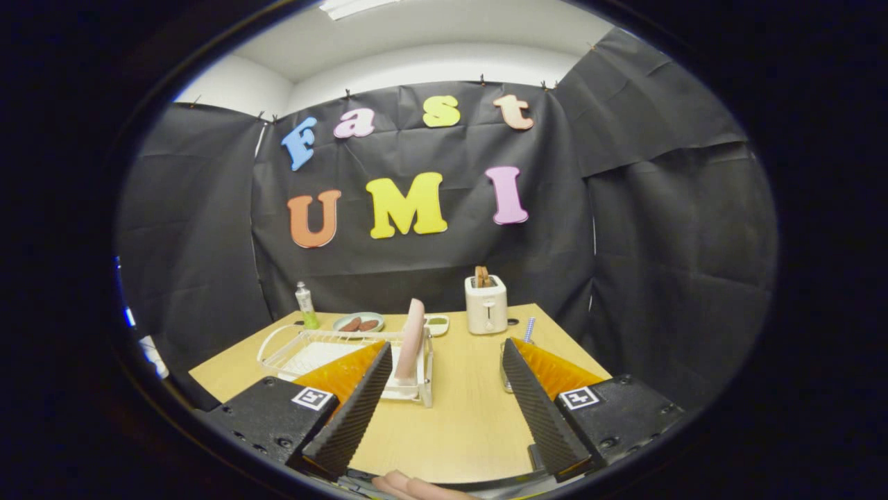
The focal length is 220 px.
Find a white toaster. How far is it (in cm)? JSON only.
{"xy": [485, 305], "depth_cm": 65.1}
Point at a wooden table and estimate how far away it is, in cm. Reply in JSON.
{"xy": [461, 410], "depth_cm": 32.1}
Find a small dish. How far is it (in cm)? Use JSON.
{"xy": [437, 323], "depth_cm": 76.1}
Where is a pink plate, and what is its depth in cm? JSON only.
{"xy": [413, 337], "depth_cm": 36.3}
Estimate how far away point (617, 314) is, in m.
0.757
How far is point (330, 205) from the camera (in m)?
0.930
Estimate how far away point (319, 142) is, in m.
0.881
